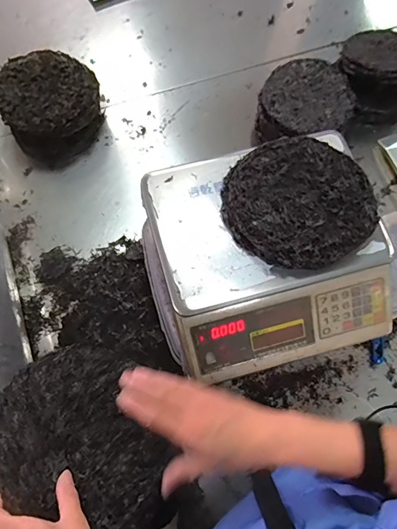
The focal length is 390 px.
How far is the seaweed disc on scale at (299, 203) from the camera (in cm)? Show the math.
Opposite edges: (220, 208), (377, 208)
True size ≈ 22.4 cm
Size in the image = 377 - 220 = 157 px
Distance = focal length · true size / size in the image = 390 · 22.4 / 157 = 55.6 cm
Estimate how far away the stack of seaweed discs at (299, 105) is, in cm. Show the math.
Opposite edges: (257, 100), (355, 100)
True size ≈ 23.2 cm
Size in the image = 355 - 257 = 98 px
Distance = focal length · true size / size in the image = 390 · 23.2 / 98 = 92.3 cm
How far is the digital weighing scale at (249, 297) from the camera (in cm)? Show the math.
Opposite edges: (144, 255), (392, 255)
True size ≈ 37.9 cm
Size in the image = 392 - 144 = 248 px
Distance = focal length · true size / size in the image = 390 · 37.9 / 248 = 59.6 cm
